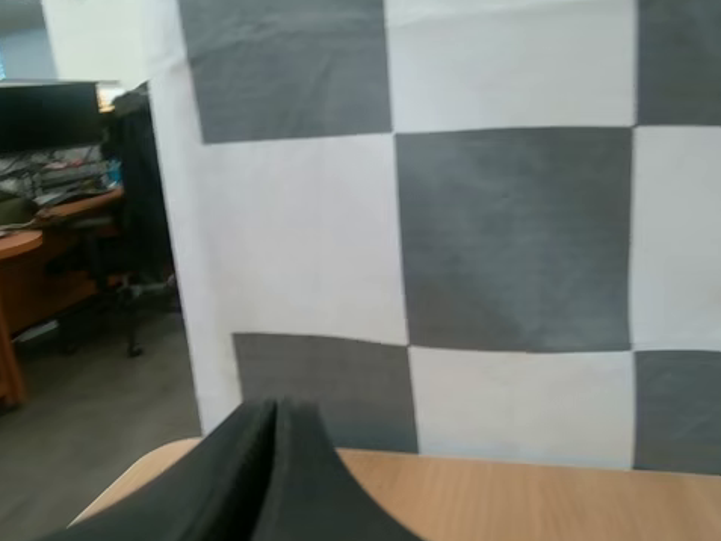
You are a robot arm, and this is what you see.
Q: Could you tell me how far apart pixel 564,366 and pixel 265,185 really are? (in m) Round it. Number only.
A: 0.25
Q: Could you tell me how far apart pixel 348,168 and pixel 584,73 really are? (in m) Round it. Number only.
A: 0.16
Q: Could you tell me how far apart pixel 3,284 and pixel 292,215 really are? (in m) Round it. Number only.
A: 2.66
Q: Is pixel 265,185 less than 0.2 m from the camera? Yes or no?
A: No.
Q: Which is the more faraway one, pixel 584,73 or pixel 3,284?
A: pixel 3,284
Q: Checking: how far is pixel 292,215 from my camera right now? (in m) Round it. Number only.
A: 0.45
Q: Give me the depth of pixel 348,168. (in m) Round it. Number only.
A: 0.42
